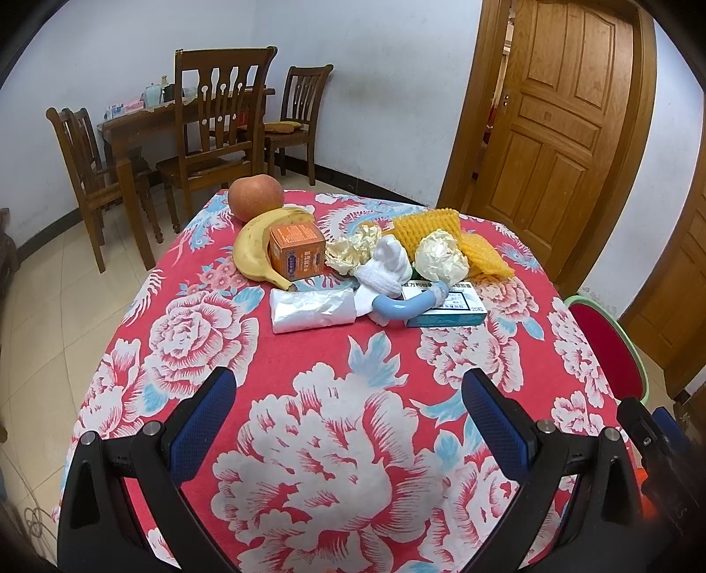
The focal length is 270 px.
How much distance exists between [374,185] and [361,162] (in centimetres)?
18.2

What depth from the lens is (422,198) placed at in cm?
155.0

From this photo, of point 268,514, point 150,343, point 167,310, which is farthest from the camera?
point 167,310

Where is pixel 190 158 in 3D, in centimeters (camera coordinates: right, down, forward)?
(-61.6, -51.6, 81.9)

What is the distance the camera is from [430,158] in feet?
4.531

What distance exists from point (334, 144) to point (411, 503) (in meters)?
1.988

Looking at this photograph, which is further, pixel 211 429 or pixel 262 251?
pixel 262 251

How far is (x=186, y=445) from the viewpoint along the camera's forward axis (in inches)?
2.42

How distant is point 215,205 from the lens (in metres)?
0.387

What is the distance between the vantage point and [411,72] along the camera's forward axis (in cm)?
113.5

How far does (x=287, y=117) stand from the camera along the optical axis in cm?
168.8

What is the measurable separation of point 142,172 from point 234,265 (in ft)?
4.018

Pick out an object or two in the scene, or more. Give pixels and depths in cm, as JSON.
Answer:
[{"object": "pale blue curved tube", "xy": [408, 304], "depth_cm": 22.6}, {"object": "banana", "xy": [251, 251], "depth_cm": 26.2}, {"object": "white sock", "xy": [386, 267], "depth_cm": 24.7}, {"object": "white plastic packet", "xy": [311, 309], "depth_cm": 22.4}, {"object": "teal carton", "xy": [445, 304], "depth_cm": 25.4}, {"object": "orange box", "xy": [297, 250], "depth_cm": 25.6}]

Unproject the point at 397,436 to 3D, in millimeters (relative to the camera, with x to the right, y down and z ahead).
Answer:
(34, 103, 174)

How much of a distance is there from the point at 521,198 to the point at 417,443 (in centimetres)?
173.3

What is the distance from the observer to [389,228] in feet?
1.300

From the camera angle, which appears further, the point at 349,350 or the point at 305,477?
the point at 349,350

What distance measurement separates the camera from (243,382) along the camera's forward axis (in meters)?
0.189
